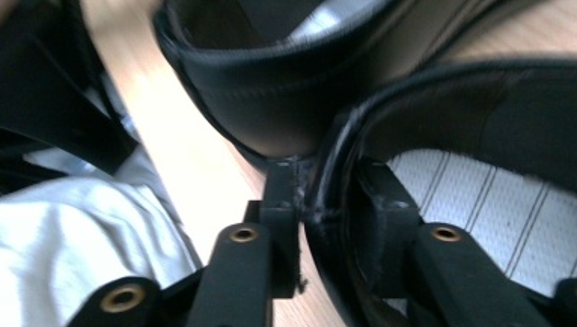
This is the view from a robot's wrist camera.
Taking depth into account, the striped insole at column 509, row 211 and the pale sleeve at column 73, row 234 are 28 cm apart.
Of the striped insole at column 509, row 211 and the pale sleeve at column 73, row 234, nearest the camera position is the striped insole.
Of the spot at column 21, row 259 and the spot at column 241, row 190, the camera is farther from the spot at column 21, row 259.
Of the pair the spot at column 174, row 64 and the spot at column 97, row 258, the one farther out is the spot at column 97, row 258.
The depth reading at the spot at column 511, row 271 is 13 cm.
